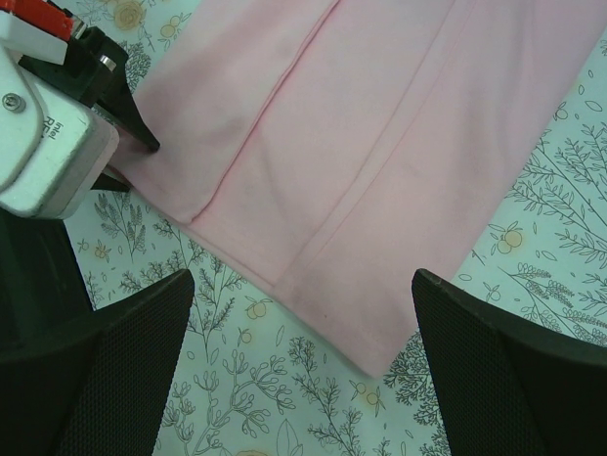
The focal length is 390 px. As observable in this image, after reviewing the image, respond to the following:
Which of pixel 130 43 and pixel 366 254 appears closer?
pixel 366 254

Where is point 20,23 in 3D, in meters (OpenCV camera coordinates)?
(-0.082, -0.059, 0.111)

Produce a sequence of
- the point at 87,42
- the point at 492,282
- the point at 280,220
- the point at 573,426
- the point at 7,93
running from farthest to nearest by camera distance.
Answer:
the point at 280,220 > the point at 492,282 > the point at 87,42 > the point at 7,93 > the point at 573,426

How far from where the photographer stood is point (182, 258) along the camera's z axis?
0.894ft

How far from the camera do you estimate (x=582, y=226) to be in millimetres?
225

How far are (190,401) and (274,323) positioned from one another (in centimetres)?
7.8

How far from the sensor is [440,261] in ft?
0.780

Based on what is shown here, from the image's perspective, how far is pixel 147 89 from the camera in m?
0.302

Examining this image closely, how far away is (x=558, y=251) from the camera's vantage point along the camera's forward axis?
0.225 meters

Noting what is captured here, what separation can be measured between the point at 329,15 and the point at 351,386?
258mm

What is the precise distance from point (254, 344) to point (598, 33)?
0.297 m

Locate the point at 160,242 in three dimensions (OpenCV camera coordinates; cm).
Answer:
(-10.3, 1.0, 27.8)

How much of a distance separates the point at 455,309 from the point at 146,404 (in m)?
0.090

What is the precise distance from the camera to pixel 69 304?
0.286 meters

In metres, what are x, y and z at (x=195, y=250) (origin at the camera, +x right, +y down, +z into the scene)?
(-0.077, 0.016, 0.272)

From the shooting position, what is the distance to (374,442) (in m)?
0.228

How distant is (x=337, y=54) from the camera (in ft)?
0.898

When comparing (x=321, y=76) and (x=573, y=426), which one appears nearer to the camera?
(x=573, y=426)

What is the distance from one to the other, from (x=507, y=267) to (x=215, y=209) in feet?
0.638

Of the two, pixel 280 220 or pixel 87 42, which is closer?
pixel 87 42

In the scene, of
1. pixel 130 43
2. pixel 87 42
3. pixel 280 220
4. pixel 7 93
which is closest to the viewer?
pixel 7 93

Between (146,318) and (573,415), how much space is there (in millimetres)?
98

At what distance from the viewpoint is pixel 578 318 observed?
0.218 metres
